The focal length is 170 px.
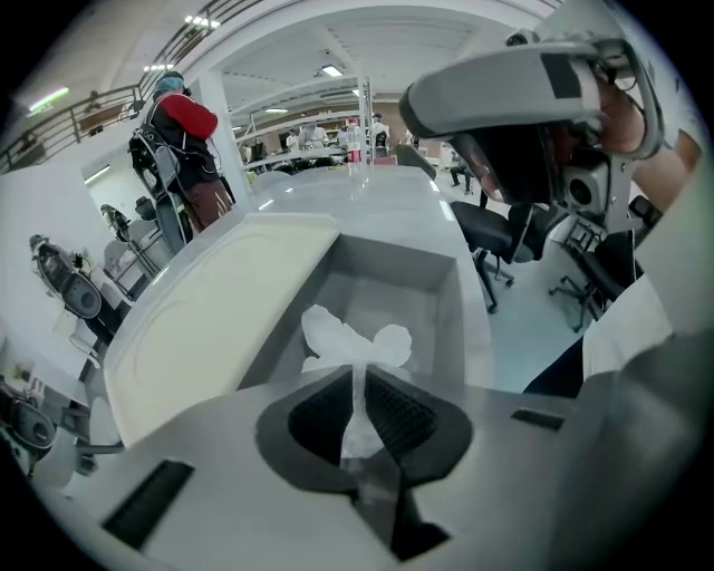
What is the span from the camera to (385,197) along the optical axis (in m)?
0.42

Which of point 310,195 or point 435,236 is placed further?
point 310,195

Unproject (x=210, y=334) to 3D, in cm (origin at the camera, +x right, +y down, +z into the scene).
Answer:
(-10.0, 3.4, 9.2)

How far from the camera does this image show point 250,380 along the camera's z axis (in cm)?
8.7

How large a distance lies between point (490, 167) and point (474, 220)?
1.02m

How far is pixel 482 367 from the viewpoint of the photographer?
12.8 cm

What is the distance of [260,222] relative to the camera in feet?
0.62

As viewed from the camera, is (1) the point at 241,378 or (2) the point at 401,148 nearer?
(1) the point at 241,378

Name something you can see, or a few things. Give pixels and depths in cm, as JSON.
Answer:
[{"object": "grey tray", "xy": [436, 274], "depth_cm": 16.9}]

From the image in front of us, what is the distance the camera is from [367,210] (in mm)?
368

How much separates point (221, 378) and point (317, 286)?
124 mm

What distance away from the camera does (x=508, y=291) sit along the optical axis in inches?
41.35

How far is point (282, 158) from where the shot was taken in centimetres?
176.2

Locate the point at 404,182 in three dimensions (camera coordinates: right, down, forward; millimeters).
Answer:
(167, -361, 528)

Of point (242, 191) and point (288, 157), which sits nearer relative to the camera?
point (288, 157)

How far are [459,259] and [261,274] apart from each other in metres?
0.26

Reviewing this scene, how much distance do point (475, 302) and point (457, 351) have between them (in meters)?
0.10

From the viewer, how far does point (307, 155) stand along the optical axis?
1.77 meters
